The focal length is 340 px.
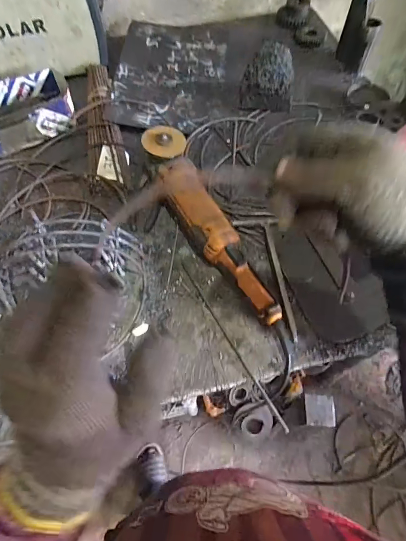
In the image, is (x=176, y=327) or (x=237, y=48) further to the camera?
(x=237, y=48)

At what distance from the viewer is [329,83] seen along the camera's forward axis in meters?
0.77

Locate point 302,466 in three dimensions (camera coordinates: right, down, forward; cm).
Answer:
(34.0, 67.1, 117.8)

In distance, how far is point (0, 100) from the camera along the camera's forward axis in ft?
2.39

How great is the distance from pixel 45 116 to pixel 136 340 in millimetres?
484

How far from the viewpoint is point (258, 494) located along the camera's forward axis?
1.072 ft

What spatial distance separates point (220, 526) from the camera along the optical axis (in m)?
0.28

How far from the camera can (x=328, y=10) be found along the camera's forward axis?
3.258ft

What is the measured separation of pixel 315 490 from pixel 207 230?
3.511 feet

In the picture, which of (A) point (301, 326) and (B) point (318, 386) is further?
(B) point (318, 386)

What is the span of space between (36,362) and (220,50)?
0.90 m

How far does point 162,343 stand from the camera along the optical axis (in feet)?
0.71

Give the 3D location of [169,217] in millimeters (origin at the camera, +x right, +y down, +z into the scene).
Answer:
(-60, -94, 616)

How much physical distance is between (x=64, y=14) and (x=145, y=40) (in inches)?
8.35

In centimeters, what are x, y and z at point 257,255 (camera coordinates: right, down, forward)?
(9.1, -2.5, 57.7)

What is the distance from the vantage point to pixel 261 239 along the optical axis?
1.917ft

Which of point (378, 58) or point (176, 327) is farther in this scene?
point (378, 58)

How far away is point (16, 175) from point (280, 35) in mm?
727

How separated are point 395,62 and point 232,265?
117.9 cm

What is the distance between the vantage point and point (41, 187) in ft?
2.14

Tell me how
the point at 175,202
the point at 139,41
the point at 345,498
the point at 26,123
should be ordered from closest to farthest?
1. the point at 175,202
2. the point at 26,123
3. the point at 139,41
4. the point at 345,498

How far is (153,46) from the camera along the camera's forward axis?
0.85 metres

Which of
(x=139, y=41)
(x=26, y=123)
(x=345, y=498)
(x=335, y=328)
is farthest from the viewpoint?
(x=345, y=498)
